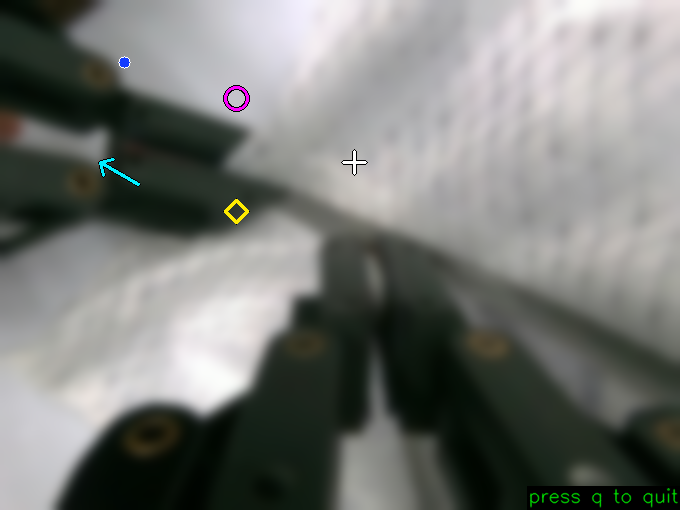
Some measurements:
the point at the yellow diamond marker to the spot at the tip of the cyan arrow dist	7.4 cm.
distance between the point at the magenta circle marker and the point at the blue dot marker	4.4 cm.
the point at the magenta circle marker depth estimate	14.7 cm.
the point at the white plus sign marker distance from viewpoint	10.2 cm.
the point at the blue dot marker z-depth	15.5 cm.
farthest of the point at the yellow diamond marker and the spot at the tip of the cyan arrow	The spot at the tip of the cyan arrow.
